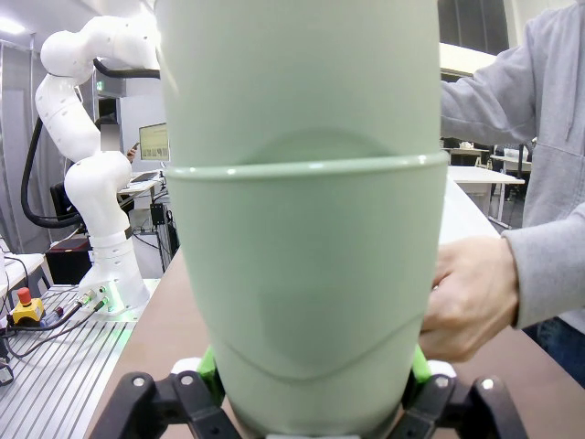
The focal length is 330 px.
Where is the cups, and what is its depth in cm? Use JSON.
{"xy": [305, 228], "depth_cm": 5.7}
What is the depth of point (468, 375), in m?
0.35
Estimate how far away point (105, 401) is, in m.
0.32
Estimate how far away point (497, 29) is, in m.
4.81
